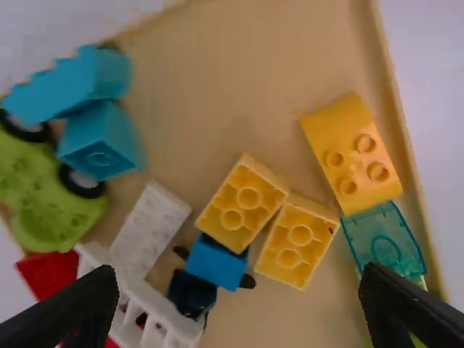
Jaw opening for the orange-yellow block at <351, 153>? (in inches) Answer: It's about 1.3 in across.
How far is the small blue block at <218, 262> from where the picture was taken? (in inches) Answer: The depth is 6.4 in.
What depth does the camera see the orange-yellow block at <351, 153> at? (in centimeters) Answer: 14.3 cm or so.
